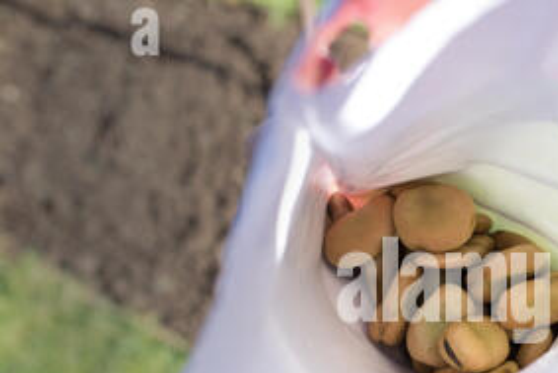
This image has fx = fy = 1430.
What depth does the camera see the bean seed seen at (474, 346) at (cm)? Around 43.4 centimeters.
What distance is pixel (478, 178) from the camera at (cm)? 46.8 centimeters or so.
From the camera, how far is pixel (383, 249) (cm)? About 44.9 centimeters.
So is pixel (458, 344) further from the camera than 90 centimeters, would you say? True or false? false
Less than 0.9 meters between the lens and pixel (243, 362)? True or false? true
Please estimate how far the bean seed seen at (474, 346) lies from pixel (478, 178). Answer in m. Roughly 0.064 meters.
